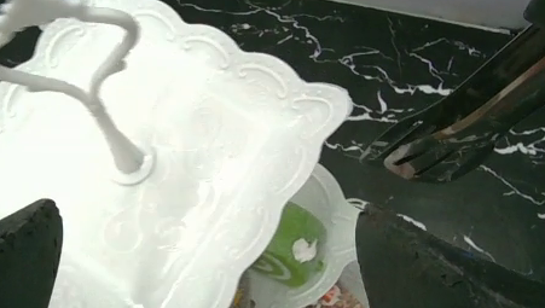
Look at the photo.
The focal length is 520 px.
Query: What distance is point (502, 295) from the camera at in centimetres?
Result: 8
Query: What distance is point (173, 73) from the camera at in centimetres?
Result: 24
Query: What distance is point (103, 47) from the camera at in centimetres?
Result: 25
Query: What distance is point (285, 141) from the camera at in centimetres?
Result: 23
